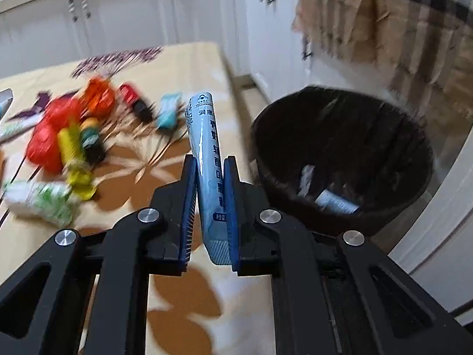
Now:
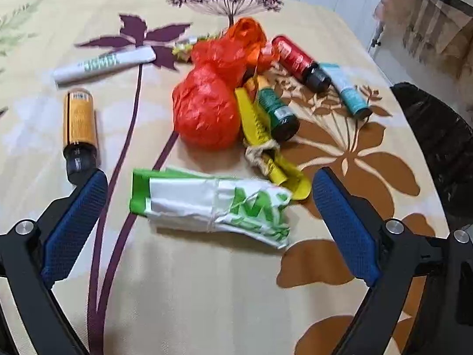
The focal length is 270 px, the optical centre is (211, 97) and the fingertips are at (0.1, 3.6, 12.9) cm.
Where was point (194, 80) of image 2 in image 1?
[36, 129]
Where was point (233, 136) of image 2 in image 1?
[54, 160]
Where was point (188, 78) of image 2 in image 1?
[36, 129]
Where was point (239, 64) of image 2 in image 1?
[66, 113]
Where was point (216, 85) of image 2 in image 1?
[46, 129]
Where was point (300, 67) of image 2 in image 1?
[130, 105]
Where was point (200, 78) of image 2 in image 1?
[39, 127]
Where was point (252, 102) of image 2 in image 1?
[74, 137]
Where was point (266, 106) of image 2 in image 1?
[82, 138]
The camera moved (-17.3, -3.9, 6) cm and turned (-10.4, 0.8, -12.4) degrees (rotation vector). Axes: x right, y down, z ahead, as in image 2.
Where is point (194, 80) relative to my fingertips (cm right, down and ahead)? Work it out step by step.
Match in image 1: (36, 129)
Lens distortion: too large to triangulate
Depth by eye: about 17.5 cm
Right of the camera = (x - centre x) * depth / focal length = (194 - 211) * 17.5 / 270 = -1.1 cm
Down from the camera = (y - centre y) * depth / focal length = (80 - 97) * 17.5 / 270 = -1.1 cm
Offset = (right, down, depth) - fingertips = (-1.1, -1.1, 17.5) - (0.1, 3.6, 12.9) = (-1.2, -4.7, 4.6) cm
Between the fingers? no
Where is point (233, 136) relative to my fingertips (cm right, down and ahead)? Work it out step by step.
Match in image 1: (54, 160)
Lens distortion: too large to triangulate
Depth by eye: about 16.8 cm
Right of the camera = (x - centre x) * depth / focal length = (233 - 211) * 16.8 / 270 = 1.4 cm
Down from the camera = (y - centre y) * depth / focal length = (136 - 97) * 16.8 / 270 = 2.4 cm
Offset = (right, down, depth) - fingertips = (1.4, 2.4, 16.8) - (0.1, 3.6, 12.9) = (1.3, -1.2, 3.9) cm
Between the fingers? no
